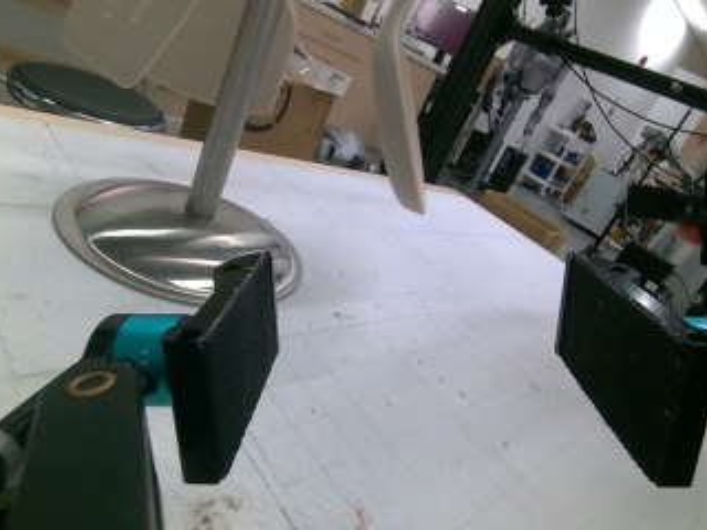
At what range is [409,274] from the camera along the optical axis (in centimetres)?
40.6

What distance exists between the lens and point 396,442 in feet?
0.739

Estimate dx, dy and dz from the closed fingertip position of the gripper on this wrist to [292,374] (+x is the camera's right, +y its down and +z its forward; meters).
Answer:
(-0.044, 0.046, 0.124)

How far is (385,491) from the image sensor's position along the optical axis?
19.8cm

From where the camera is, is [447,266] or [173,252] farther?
[447,266]

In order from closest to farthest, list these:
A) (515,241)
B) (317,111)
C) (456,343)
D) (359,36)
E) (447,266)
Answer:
(456,343), (447,266), (515,241), (317,111), (359,36)

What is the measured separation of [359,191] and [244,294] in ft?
1.612

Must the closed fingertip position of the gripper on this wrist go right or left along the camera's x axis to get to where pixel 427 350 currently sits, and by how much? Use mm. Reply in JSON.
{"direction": "right", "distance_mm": 34}

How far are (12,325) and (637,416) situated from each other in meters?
0.217

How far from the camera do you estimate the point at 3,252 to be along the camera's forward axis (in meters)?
0.230

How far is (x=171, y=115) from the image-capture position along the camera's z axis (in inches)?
99.61

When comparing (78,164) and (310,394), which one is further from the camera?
(78,164)

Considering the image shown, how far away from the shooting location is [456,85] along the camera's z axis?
146.6 cm

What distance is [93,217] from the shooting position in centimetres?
27.5

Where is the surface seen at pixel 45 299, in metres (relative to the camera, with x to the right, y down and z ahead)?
(-0.135, 0.015, 0.215)

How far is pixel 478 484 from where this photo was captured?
0.732ft

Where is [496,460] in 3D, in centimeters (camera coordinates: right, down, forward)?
(7.4, 10.1, 24.4)

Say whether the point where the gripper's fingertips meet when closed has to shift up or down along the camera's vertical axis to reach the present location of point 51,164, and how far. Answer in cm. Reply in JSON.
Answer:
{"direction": "up", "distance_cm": 7.3}

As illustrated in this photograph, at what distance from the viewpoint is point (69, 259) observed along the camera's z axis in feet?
0.803

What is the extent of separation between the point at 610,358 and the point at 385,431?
0.163m

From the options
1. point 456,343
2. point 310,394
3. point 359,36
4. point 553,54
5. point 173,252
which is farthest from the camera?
point 359,36

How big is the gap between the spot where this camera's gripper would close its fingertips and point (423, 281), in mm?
296

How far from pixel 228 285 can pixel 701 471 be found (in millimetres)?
387

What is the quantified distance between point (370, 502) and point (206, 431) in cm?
15.0

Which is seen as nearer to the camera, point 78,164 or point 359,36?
point 78,164

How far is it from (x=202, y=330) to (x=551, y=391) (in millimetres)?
322

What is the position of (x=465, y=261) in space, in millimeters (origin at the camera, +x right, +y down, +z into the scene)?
(117, -3, 498)
